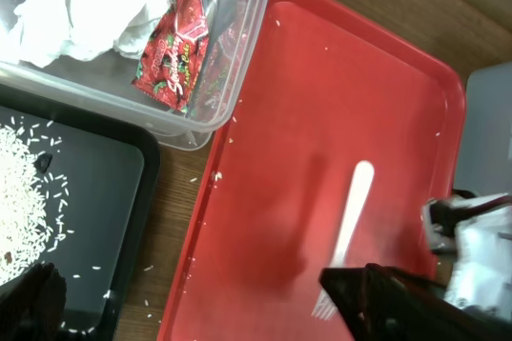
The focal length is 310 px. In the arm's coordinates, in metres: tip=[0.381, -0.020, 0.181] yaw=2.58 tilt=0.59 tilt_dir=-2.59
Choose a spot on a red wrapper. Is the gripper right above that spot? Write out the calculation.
Red wrapper: at (174, 50)
Going straight down, the gripper lands at: (150, 221)
Error right in the picture ≈ 0.015 m
Error up in the picture ≈ 0.150 m
Picture right, in the arm's axes = (cos(yaw), sin(yaw)) = (cos(2.58), sin(2.58)) = (-0.846, 0.533)
Picture up, in the arm's axes = (-sin(yaw), cos(yaw)) = (-0.533, -0.846)
Move = error right * picture right + error up * picture up = 0.015 * (-0.846, 0.533) + 0.150 * (-0.533, -0.846) = (-0.093, -0.119) m
New position = tip + move = (0.381, -0.020) + (-0.093, -0.119) = (0.288, -0.139) m
Distance to move = sqrt((-0.093)^2 + (-0.119)^2) = 0.151 m
Lined up (within 0.02 m)? 0.151 >= 0.02, so no
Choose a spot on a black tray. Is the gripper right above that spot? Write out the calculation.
Black tray: at (109, 158)
Going straight down, the gripper lands at: (150, 221)
Error right in the picture ≈ -0.037 m
Error up in the picture ≈ 0.055 m
Picture right, in the arm's axes = (cos(yaw), sin(yaw)) = (cos(2.58), sin(2.58)) = (-0.846, 0.533)
Picture up, in the arm's axes = (-sin(yaw), cos(yaw)) = (-0.533, -0.846)
Move = error right * picture right + error up * picture up = -0.037 * (-0.846, 0.533) + 0.055 * (-0.533, -0.846) = (0.002, -0.066) m
New position = tip + move = (0.381, -0.020) + (0.002, -0.066) = (0.383, -0.086) m
Distance to move = sqrt(0.002^2 + (-0.066)^2) = 0.066 m
Lined up (within 0.02 m)? 0.066 >= 0.02, so no
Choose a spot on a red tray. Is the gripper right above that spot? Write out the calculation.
Red tray: at (352, 98)
Going straight down, the gripper lands at: (150, 221)
Error right in the picture ≈ 0.219 m
Error up in the picture ≈ 0.134 m
Picture right, in the arm's axes = (cos(yaw), sin(yaw)) = (cos(2.58), sin(2.58)) = (-0.846, 0.533)
Picture up, in the arm's axes = (-sin(yaw), cos(yaw)) = (-0.533, -0.846)
Move = error right * picture right + error up * picture up = 0.219 * (-0.846, 0.533) + 0.134 * (-0.533, -0.846) = (-0.257, 0.003) m
New position = tip + move = (0.381, -0.020) + (-0.257, 0.003) = (0.124, -0.017) m
Distance to move = sqrt((-0.257)^2 + 0.003^2) = 0.257 m
Lined up (within 0.02 m)? 0.257 >= 0.02, so no
